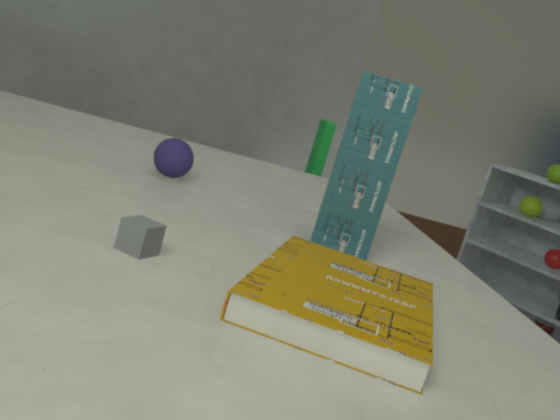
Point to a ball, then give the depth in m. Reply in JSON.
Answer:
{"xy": [173, 158], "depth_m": 0.906}

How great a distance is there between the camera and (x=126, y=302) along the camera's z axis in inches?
18.73

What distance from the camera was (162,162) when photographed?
2.982 ft

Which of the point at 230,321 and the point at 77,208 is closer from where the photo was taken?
the point at 230,321

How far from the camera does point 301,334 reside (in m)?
0.48

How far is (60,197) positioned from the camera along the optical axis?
0.69 meters

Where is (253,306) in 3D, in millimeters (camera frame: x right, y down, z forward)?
(-20, 72, 488)

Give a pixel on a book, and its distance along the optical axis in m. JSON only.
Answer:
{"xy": [339, 311], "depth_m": 0.514}

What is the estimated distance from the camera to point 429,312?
580 millimetres

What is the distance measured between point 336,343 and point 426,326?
0.10 m

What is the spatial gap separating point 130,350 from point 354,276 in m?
0.27

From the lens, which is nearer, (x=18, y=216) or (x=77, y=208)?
(x=18, y=216)

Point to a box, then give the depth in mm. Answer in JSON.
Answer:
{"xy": [365, 164], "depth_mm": 773}

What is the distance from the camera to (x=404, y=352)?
0.47 m

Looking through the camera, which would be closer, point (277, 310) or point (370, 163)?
point (277, 310)

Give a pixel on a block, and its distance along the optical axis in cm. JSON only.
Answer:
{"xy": [140, 236], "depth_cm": 56.8}

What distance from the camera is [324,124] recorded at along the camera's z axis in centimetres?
269.7

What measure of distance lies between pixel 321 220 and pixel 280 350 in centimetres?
33.6

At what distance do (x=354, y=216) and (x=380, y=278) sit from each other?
0.16m

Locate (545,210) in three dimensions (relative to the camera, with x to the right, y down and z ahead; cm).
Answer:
(101.1, 0.2, 247.0)

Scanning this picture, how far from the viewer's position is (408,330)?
51.5 centimetres
